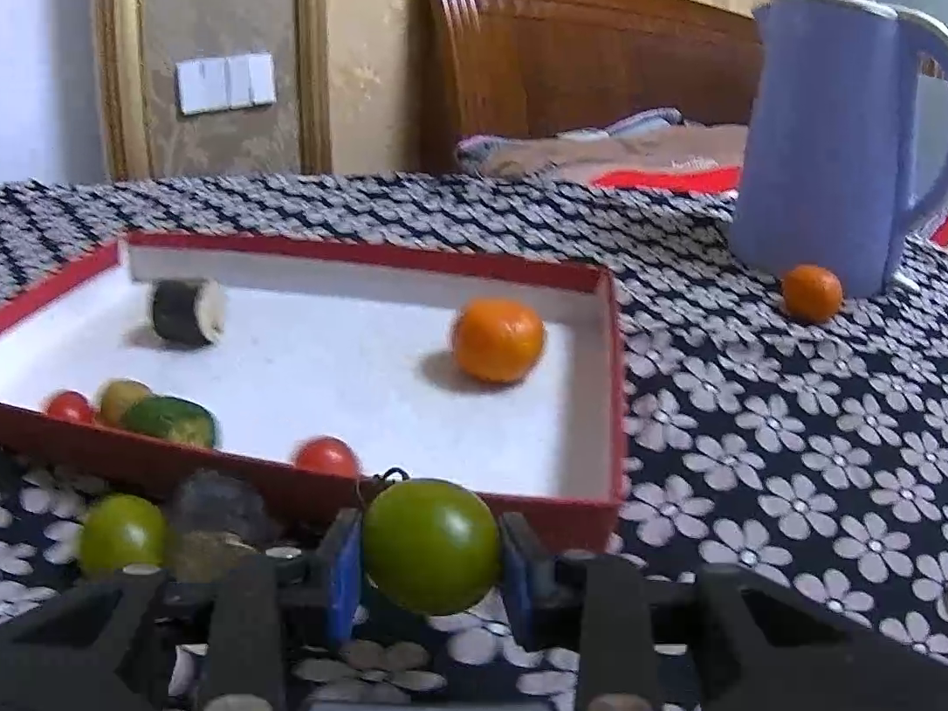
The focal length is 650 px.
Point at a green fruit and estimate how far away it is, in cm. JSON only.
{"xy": [430, 544], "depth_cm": 12.6}
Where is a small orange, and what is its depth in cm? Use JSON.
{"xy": [498, 335], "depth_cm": 29.2}
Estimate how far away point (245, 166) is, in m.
1.12
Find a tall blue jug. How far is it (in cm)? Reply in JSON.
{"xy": [828, 193], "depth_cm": 41.2}
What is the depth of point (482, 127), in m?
1.25
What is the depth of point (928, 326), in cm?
38.1
